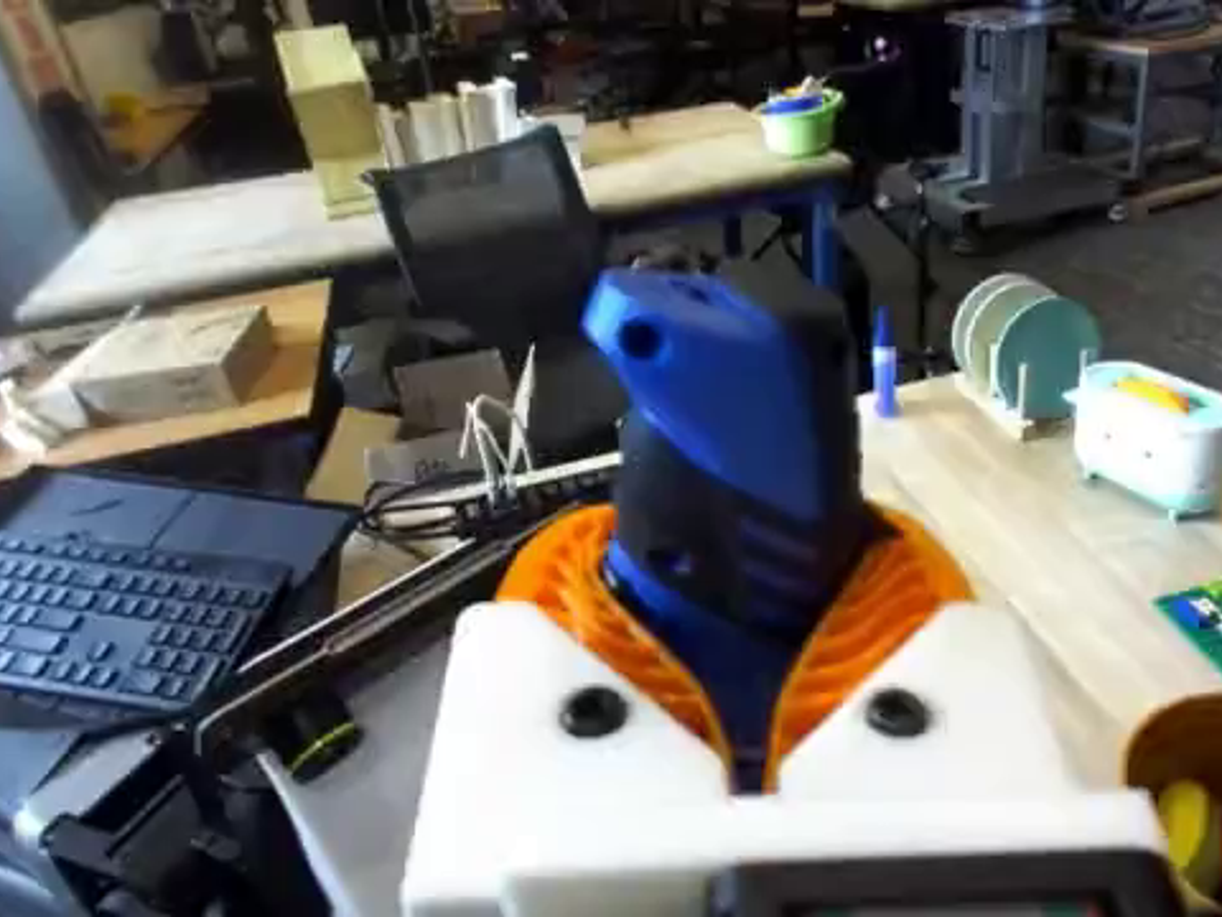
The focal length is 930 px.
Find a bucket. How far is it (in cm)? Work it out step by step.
Position in the image: (798, 131)
Endpoints: (765, 136), (834, 118)
Size in pixels = sqrt((834 - 765)^2 + (136 - 118)^2) = 71 px
Actual size ≈ 16.8 cm
Distance from the camera = focal length * actual size / size in pixels = 930 * 16.8 / 71 = 220.1 cm
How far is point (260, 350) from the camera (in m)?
1.56
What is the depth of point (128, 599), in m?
0.76
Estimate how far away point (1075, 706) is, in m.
0.63
